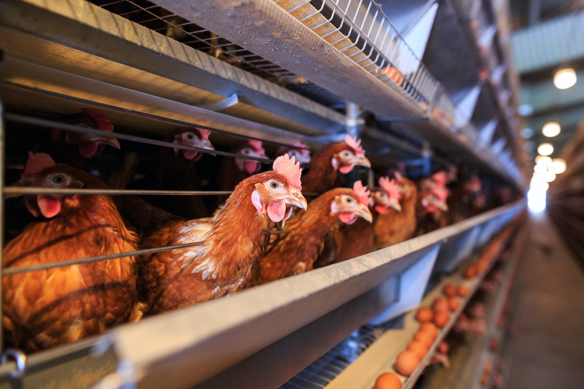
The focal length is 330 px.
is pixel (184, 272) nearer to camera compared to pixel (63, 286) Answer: no
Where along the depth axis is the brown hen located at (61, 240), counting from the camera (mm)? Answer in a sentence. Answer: Looking through the camera, the brown hen located at (61, 240) is about 515 mm away.
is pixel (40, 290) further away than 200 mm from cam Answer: yes
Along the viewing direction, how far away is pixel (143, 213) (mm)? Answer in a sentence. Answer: From the lens, pixel (143, 213) is about 764 mm away.
